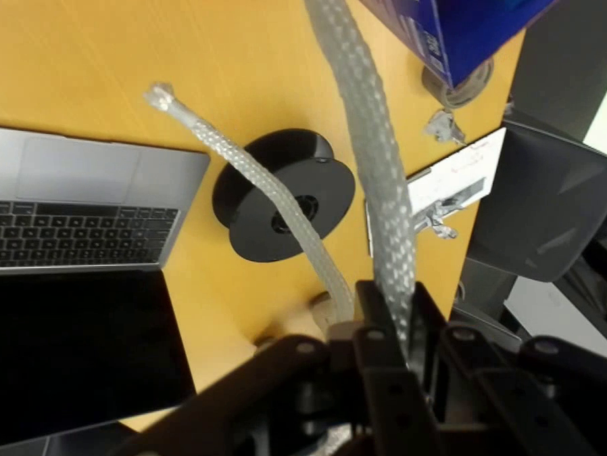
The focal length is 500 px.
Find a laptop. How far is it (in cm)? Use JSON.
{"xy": [45, 324], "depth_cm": 60.8}
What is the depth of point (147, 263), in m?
0.72
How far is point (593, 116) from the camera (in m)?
3.29
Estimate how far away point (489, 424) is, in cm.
9.5
